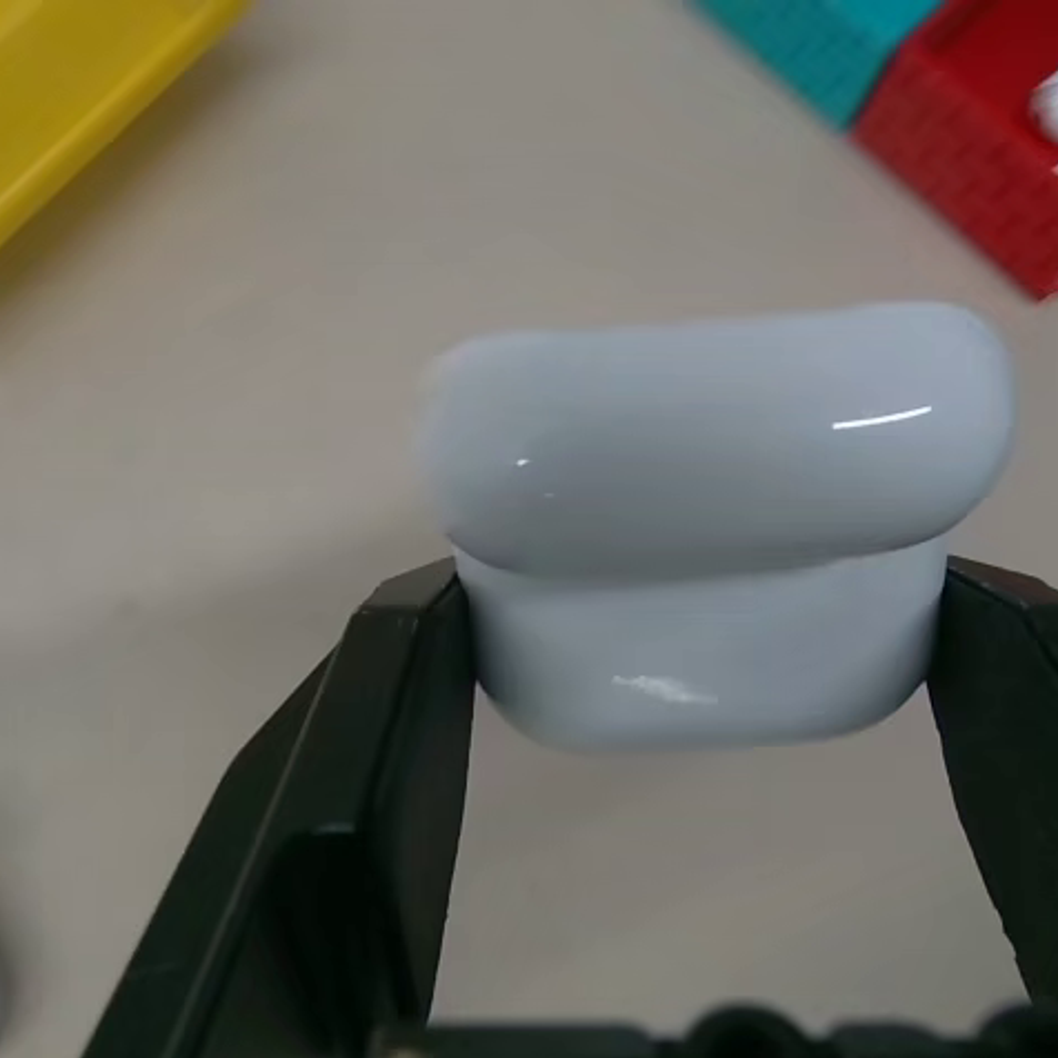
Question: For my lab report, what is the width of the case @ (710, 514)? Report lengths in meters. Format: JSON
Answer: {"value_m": 0.045}

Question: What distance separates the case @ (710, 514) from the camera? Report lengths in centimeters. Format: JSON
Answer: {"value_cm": 7.4}

